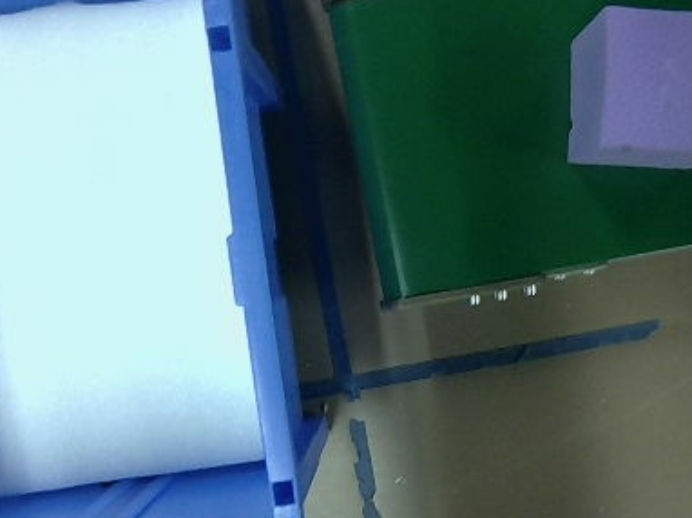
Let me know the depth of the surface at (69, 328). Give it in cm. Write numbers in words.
Forty-six centimetres
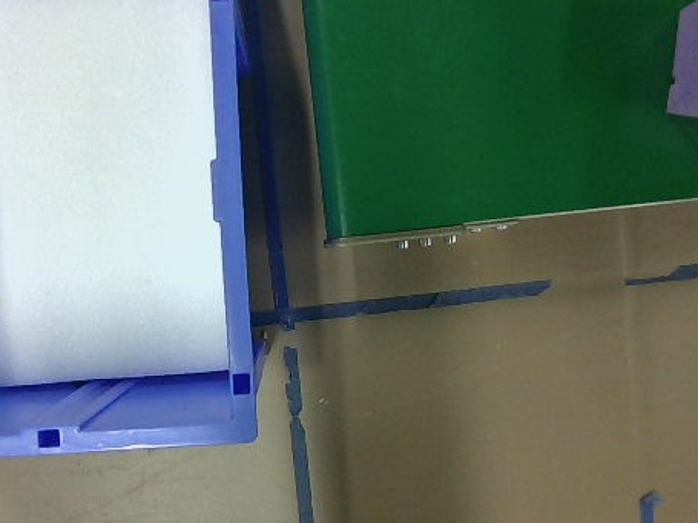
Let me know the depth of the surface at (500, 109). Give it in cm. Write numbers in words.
Forty-two centimetres
